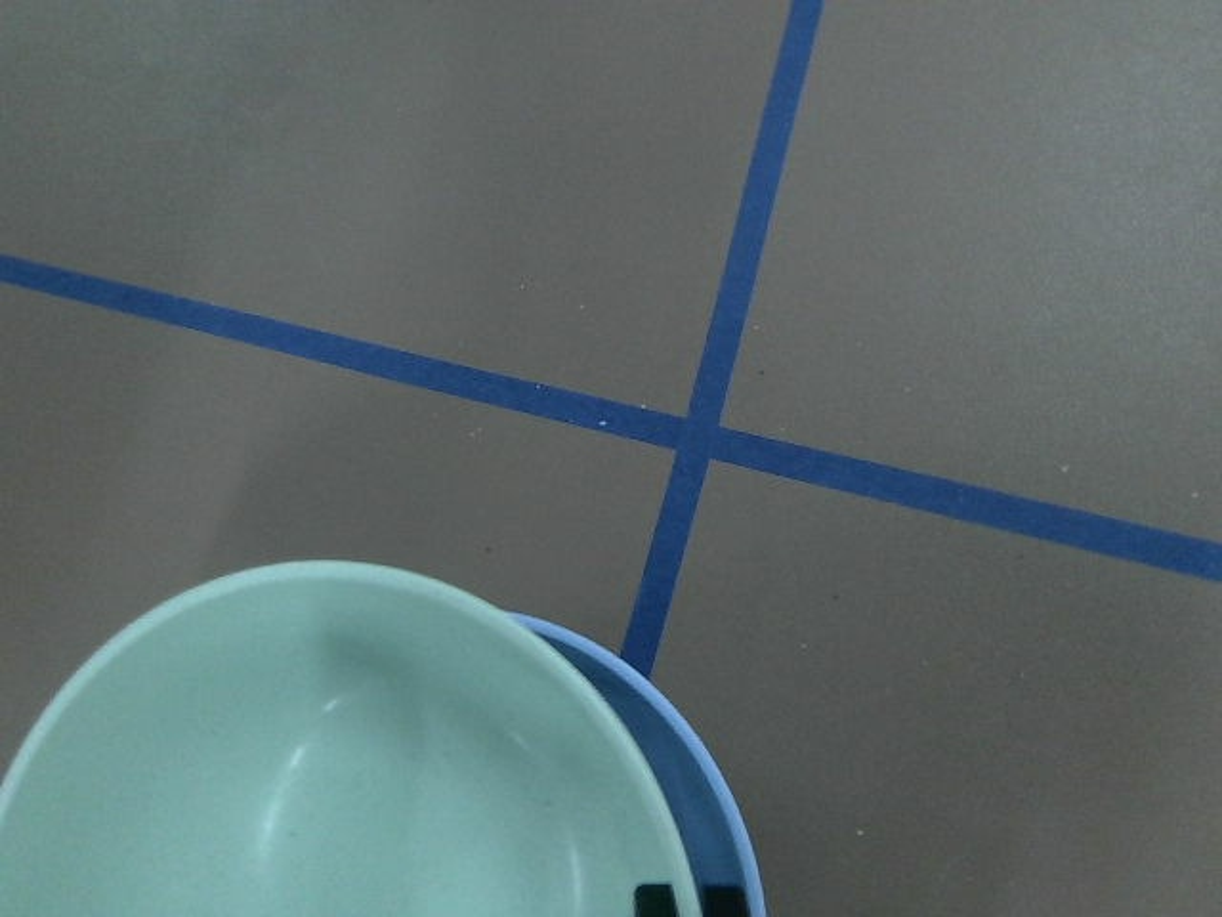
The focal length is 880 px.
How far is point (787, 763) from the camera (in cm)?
23.8
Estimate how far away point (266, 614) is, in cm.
19.2
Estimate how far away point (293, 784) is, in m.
0.204
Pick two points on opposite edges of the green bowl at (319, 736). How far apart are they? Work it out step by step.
Physical span ≈ 12.6 cm
Opposite edges: (27, 739), (631, 739)
Span in the image = 631 - 27 = 604 px
